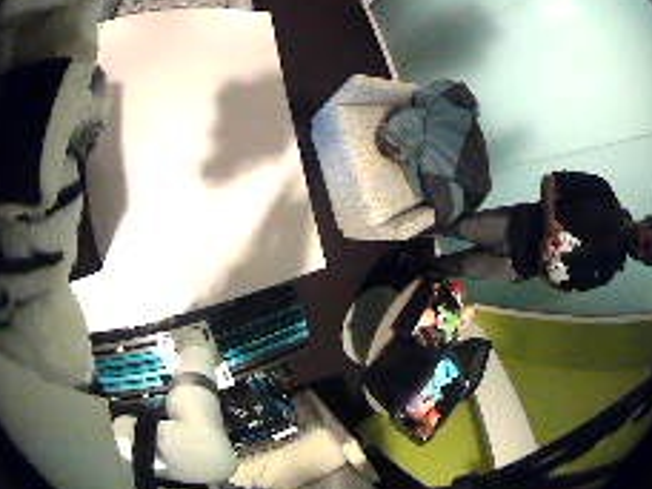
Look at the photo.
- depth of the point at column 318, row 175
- 1.385 m
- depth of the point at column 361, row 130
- 0.981 m
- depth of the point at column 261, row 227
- 0.472 m
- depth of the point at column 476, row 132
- 0.932 m
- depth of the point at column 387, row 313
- 1.075 m
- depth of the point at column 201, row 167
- 0.398 m
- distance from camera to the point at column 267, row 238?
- 0.480 m
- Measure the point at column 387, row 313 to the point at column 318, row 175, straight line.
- 0.946 m
